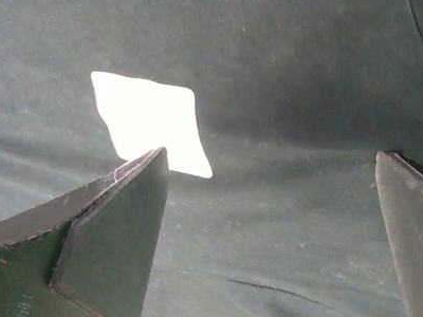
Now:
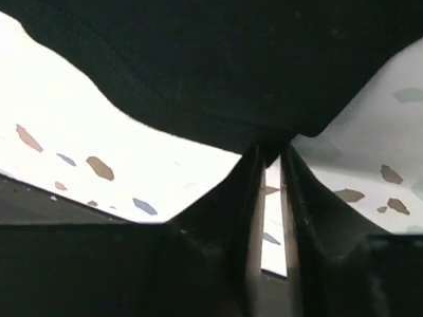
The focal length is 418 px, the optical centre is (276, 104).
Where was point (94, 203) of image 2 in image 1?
out of view
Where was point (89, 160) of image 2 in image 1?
out of view
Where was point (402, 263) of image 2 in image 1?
on the gripper
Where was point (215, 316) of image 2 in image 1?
on the gripper
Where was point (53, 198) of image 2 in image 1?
out of view
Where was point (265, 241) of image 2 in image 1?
out of view
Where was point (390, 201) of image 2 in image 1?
out of view
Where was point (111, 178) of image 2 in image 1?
out of view
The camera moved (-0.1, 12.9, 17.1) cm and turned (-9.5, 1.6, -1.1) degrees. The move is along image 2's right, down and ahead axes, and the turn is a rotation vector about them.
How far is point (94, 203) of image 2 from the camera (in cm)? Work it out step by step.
In image 1: out of view, so can't triangulate
Estimated depth ≈ 24.0 cm
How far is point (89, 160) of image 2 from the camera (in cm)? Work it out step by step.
In image 1: out of view, so can't triangulate
Estimated depth ≈ 20.3 cm
